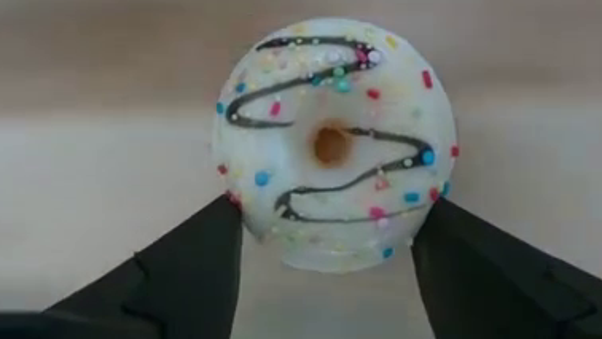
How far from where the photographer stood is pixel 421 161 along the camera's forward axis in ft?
0.322

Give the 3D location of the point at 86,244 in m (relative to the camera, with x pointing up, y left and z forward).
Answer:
(-0.021, 0.060, 0.143)

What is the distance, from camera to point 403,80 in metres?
0.098

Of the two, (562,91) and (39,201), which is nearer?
(562,91)

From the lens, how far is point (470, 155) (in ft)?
0.389

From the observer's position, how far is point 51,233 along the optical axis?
145 millimetres

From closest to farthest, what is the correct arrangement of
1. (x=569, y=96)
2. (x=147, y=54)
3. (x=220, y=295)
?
(x=220, y=295)
(x=569, y=96)
(x=147, y=54)

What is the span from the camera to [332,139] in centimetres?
10.2

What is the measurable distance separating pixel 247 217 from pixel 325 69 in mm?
33

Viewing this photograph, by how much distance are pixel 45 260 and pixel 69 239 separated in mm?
10

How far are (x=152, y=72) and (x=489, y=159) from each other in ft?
0.285

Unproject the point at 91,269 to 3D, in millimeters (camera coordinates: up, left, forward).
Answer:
(-28, 58, 144)

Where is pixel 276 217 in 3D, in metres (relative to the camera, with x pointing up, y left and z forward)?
(-0.009, 0.005, 0.101)

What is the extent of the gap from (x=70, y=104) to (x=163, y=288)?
3.70 inches

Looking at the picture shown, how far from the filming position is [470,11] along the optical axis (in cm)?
11.6

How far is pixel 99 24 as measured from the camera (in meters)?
0.137

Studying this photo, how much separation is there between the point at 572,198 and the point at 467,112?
2.9 cm

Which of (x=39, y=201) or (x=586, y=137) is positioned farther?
(x=39, y=201)

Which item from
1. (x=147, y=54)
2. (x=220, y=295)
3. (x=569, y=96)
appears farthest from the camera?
(x=147, y=54)

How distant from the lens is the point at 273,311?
13.2 centimetres

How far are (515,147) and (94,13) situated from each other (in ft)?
0.370

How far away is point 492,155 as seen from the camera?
11.7 cm

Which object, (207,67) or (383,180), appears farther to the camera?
(207,67)
